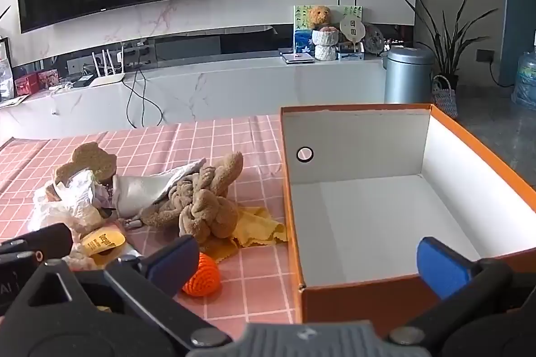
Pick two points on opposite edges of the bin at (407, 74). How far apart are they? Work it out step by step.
True span ≈ 22.0 cm
Edges: (385, 75), (431, 75)
Apparent span = 431 − 385 = 46 px
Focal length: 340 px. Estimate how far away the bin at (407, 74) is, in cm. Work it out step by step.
Distance from the camera = focal length × true span ÷ apparent span = 340 × 22.0 ÷ 46 = 162.6 cm
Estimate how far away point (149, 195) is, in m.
0.397
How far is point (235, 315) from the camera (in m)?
0.272
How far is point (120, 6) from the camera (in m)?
1.396
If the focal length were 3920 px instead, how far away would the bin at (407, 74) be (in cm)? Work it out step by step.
Distance from the camera = focal length × true span ÷ apparent span = 3920 × 22.0 ÷ 46 = 1874.8 cm
